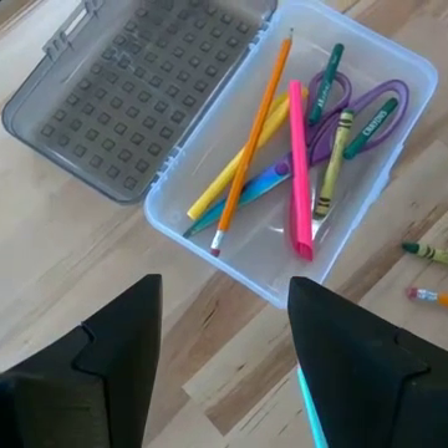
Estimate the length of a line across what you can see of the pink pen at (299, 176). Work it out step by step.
True size ≈ 13.8 cm
Edge pixels: (296, 80), (302, 256)
Size in the image = sqrt((302 - 296)^2 + (256 - 80)^2) = 176 px
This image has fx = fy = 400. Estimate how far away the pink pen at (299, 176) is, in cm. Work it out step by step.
Distance from the camera = focal length * true size / size in the image = 400 * 13.8 / 176 = 31.4 cm
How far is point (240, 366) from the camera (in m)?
0.289
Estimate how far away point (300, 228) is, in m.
0.296
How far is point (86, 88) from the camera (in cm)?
34.1
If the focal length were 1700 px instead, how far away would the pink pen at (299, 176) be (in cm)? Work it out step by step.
Distance from the camera = focal length * true size / size in the image = 1700 * 13.8 / 176 = 133.3 cm
